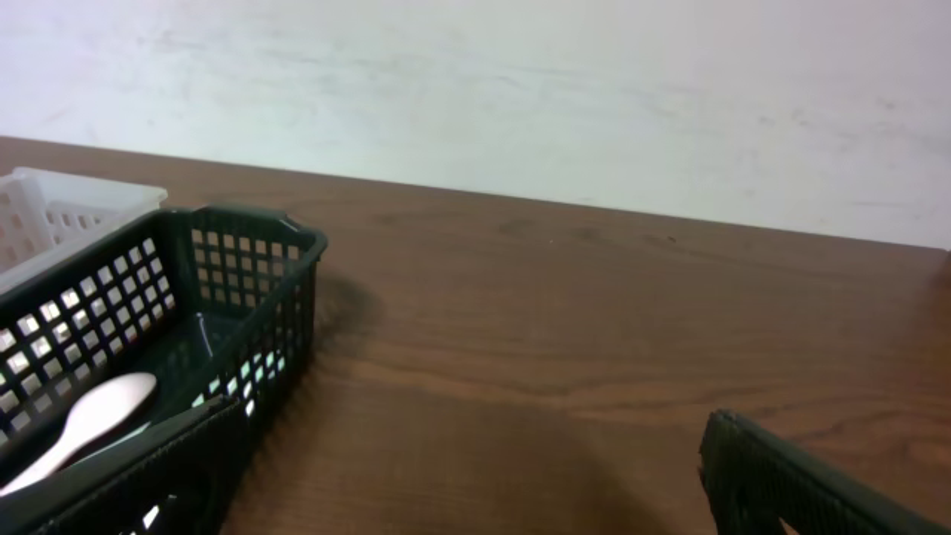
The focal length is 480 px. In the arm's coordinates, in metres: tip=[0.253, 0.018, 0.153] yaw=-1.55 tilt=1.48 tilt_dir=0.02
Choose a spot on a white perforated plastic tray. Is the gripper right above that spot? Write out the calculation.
White perforated plastic tray: pixel (64, 208)
Spot straight below the gripper: below the image
Error right in the image: about -0.300 m
Error up in the image: about 0.258 m
Image right, in the arm's axes = (cos(yaw), sin(yaw)) = (cos(-1.55), sin(-1.55)) = (0.021, -1.000)
Image up, in the arm's axes = (-sin(yaw), cos(yaw)) = (1.000, 0.021)
Move = error right * image right + error up * image up = -0.300 * (0.021, -1.000) + 0.258 * (1.000, 0.021) = (0.252, 0.305) m
New position = tip + move = (0.253, 0.018) + (0.252, 0.305) = (0.505, 0.323) m
Distance to move = sqrt(0.252^2 + 0.305^2) = 0.396 m
Lined up (within 0.02 m)? 0.396 >= 0.02, so no
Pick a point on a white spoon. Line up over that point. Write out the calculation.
White spoon: pixel (110, 401)
Spot straight below the gripper: below the image
Error right in the image: about -0.208 m
Error up in the image: about 0.137 m
Image right, in the arm's axes = (cos(yaw), sin(yaw)) = (cos(-1.55), sin(-1.55)) = (0.021, -1.000)
Image up, in the arm's axes = (-sin(yaw), cos(yaw)) = (1.000, 0.021)
Move = error right * image right + error up * image up = -0.208 * (0.021, -1.000) + 0.137 * (1.000, 0.021) = (0.133, 0.211) m
New position = tip + move = (0.253, 0.018) + (0.133, 0.211) = (0.386, 0.229) m
Distance to move = sqrt(0.133^2 + 0.211^2) = 0.249 m
Lined up already (within 0.02 m)? 0.249 >= 0.02, so no
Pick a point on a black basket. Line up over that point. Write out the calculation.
Black basket: pixel (180, 302)
Spot straight below the gripper: below the image
Error right in the image: about -0.210 m
Error up in the image: about 0.224 m
Image right, in the arm's axes = (cos(yaw), sin(yaw)) = (cos(-1.55), sin(-1.55)) = (0.021, -1.000)
Image up, in the arm's axes = (-sin(yaw), cos(yaw)) = (1.000, 0.021)
Move = error right * image right + error up * image up = -0.210 * (0.021, -1.000) + 0.224 * (1.000, 0.021) = (0.220, 0.215) m
New position = tip + move = (0.253, 0.018) + (0.220, 0.215) = (0.473, 0.233) m
Distance to move = sqrt(0.220^2 + 0.215^2) = 0.308 m
Lined up already (within 0.02 m)? 0.308 >= 0.02, so no
